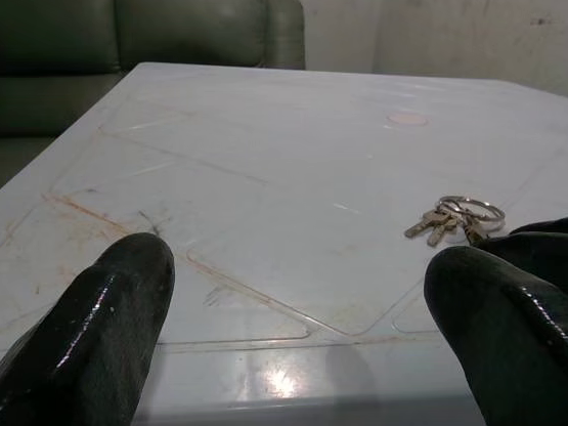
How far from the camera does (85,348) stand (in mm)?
60

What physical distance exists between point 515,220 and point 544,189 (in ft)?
0.260

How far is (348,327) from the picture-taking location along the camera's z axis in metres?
0.188

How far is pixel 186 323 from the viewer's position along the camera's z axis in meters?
0.184

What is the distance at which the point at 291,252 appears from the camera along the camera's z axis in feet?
0.787

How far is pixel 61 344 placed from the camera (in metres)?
0.059

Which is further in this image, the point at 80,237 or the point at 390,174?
the point at 390,174

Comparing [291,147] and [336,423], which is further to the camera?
[291,147]

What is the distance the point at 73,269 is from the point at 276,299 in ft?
0.352

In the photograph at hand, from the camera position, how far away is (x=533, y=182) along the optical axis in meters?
0.355

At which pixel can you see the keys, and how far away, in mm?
(452, 218), 282 mm

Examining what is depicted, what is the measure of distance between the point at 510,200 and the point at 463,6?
1.110 metres

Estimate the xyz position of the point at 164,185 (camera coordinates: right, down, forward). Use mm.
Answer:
(-90, -20, 312)

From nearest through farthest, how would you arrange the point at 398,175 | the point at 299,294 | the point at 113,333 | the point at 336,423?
the point at 113,333
the point at 336,423
the point at 299,294
the point at 398,175

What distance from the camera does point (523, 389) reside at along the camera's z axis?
2.73 inches

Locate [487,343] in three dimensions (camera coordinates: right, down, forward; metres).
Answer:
(0.039, 0.025, 0.079)

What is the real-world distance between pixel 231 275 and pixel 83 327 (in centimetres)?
15.5

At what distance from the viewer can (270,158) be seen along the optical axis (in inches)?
14.92
